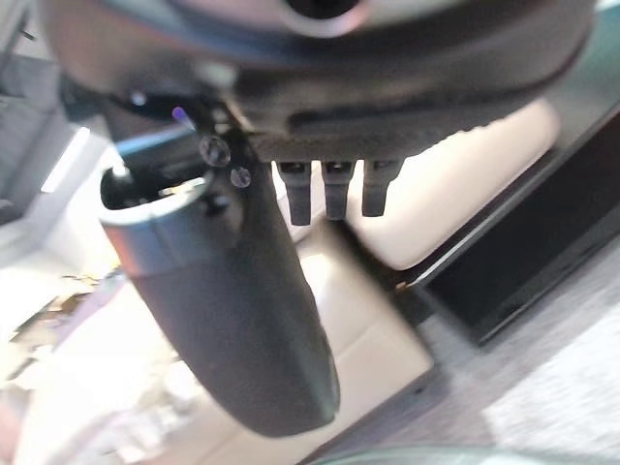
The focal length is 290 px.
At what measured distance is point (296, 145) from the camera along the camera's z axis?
0.226 ft

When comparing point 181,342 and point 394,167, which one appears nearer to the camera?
point 181,342

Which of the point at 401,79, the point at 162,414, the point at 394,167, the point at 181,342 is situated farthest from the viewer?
the point at 162,414

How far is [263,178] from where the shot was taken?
6.5cm

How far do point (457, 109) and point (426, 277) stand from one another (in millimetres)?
466

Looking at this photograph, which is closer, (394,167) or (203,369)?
(203,369)

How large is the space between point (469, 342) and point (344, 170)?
0.550 m

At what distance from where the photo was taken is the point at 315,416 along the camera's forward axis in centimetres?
8.9

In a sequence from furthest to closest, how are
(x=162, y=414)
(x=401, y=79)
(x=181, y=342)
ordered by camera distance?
1. (x=162, y=414)
2. (x=181, y=342)
3. (x=401, y=79)

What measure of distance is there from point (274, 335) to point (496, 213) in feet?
1.554

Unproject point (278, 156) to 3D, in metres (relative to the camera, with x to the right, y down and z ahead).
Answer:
(-0.008, -0.022, 0.075)

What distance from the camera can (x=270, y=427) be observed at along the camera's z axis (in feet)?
0.280

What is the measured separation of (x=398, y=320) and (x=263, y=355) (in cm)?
43.3

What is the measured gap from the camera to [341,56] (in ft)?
0.144

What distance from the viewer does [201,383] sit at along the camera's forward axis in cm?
7.6

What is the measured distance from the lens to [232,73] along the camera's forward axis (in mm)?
47

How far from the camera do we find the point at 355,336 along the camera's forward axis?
470mm

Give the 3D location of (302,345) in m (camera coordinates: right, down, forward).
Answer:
(-0.002, 0.028, 0.079)

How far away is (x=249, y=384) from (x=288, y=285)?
2.8cm

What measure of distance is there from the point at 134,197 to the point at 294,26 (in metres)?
0.046

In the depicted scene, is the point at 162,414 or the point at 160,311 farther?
the point at 162,414

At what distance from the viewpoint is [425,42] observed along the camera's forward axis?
4.2 centimetres

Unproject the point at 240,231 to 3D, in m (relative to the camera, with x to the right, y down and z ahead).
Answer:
(-0.014, -0.002, 0.061)
